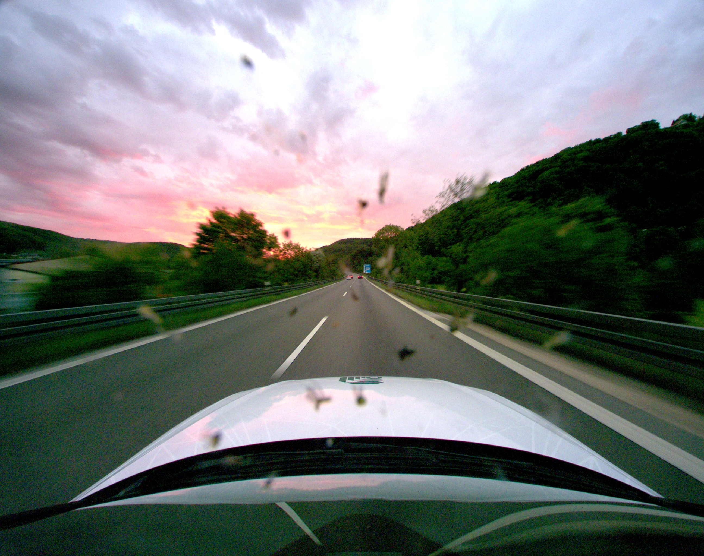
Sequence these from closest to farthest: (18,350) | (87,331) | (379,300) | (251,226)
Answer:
(18,350) < (87,331) < (379,300) < (251,226)

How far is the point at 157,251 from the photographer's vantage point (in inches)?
475

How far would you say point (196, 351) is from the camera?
559cm

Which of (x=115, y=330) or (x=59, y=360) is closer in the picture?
(x=59, y=360)

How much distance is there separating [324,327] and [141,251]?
9237 mm

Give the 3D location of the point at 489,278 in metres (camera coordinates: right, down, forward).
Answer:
(11.24, 0.18, 22.26)

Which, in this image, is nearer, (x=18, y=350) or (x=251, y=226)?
(x=18, y=350)

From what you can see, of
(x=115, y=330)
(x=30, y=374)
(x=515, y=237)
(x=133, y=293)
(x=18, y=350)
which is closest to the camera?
(x=30, y=374)

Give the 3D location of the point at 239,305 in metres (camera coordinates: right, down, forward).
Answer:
(-5.90, 1.43, 13.26)

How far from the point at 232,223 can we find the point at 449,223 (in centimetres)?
3012

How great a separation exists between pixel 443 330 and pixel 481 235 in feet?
105

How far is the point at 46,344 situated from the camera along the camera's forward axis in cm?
535

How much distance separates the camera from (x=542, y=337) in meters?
6.12

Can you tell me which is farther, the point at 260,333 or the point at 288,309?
the point at 288,309

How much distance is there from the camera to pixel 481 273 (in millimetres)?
21763

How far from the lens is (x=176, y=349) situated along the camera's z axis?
5.73 m

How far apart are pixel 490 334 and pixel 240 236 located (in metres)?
31.6

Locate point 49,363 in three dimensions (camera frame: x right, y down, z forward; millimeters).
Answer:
(-5752, 1606, 4927)

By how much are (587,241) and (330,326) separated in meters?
17.6

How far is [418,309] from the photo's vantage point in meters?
12.7

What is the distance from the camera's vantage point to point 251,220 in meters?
30.3

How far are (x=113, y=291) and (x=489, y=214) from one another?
30.7 meters

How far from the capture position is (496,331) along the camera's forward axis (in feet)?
24.6
